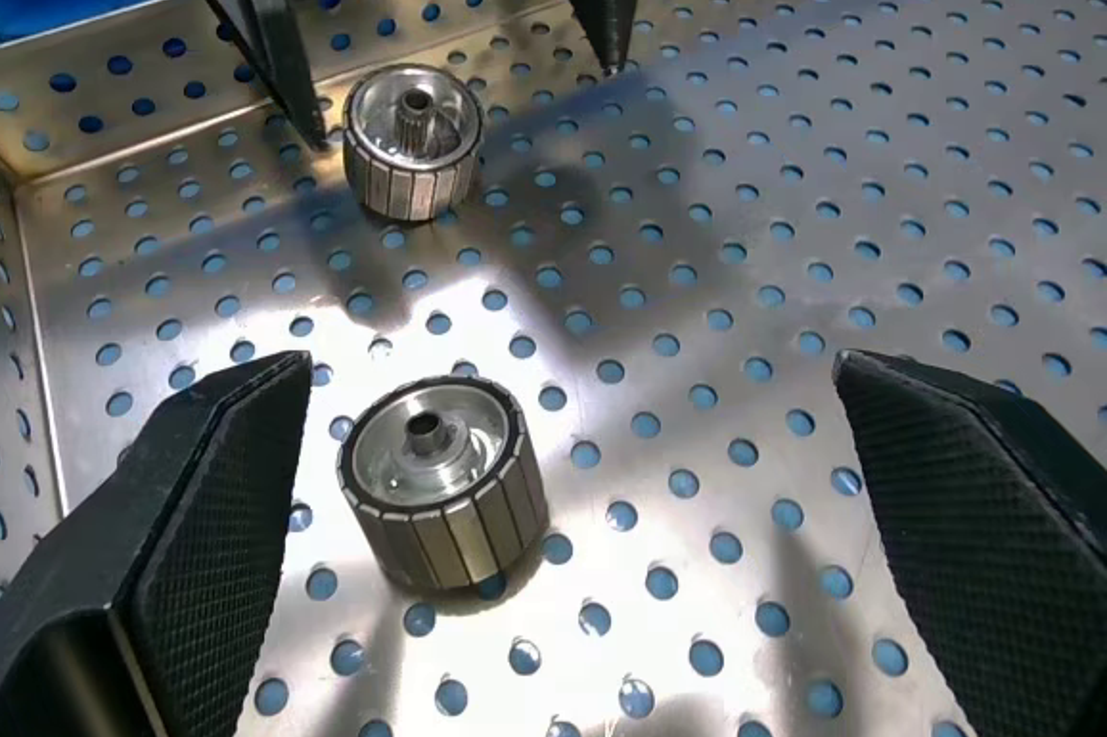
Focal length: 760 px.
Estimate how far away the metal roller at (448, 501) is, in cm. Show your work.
Physical size ~ 3.8 cm
Edges: (410, 386), (476, 582)
Size in the image = sqrt((476 - 410)**2 + (582 - 386)**2) = 207 px
Depth = focal length * physical size / size in the image = 760 * 3.8 / 207 = 14.0 cm
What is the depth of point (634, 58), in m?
0.234
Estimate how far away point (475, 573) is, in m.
0.138
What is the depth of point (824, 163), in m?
0.205
